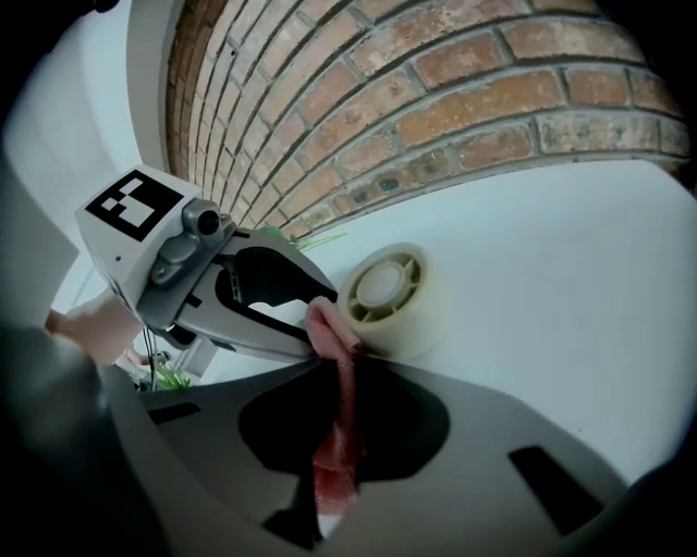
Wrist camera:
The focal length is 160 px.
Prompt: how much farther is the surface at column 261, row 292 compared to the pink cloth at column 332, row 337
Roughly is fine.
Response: 5 centimetres

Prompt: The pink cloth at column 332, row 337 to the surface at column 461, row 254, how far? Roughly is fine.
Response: 13 centimetres

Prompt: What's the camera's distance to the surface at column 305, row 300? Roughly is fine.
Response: 15 centimetres

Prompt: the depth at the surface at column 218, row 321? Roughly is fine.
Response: 8 centimetres

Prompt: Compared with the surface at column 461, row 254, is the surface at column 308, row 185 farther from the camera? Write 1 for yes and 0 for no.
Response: 1

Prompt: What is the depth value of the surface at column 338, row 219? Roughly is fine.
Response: 36 centimetres

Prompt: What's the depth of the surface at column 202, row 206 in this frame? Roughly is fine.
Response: 9 centimetres

